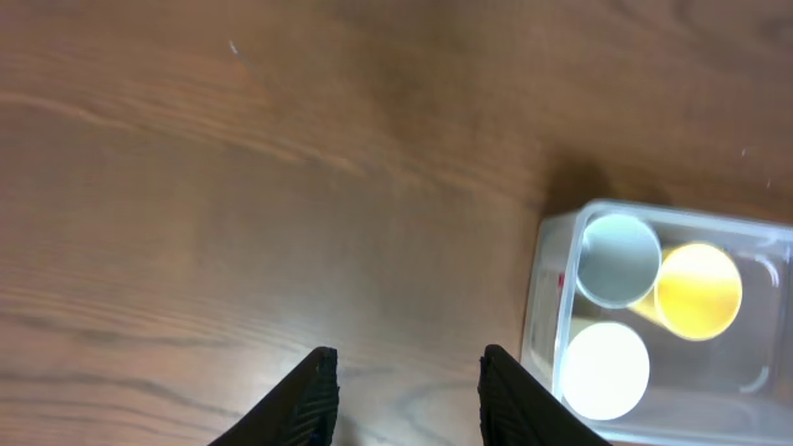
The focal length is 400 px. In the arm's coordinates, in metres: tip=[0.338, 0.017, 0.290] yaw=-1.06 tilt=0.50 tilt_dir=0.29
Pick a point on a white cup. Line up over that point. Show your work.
White cup: at (621, 245)
Spot straight below the gripper: (362, 268)
Offset right in the image ≈ 0.226 m
Offset up in the image ≈ 0.026 m
Image right, in the arm's axes = (cos(yaw), sin(yaw)) = (cos(-1.06), sin(-1.06)) = (0.489, -0.872)
Image up, in the arm's axes = (-sin(yaw), cos(yaw)) = (0.872, 0.489)
Move = offset right * image right + offset up * image up = 0.226 * (0.489, -0.872) + 0.026 * (0.872, 0.489) = (0.133, -0.184) m
Goal = tip + move = (0.338, 0.017) + (0.133, -0.184) = (0.471, -0.167) m
Distance to move = sqrt(0.133^2 + (-0.184)^2) = 0.227 m
Lined up before moving (within 0.02 m)? 0.227 >= 0.02, so no
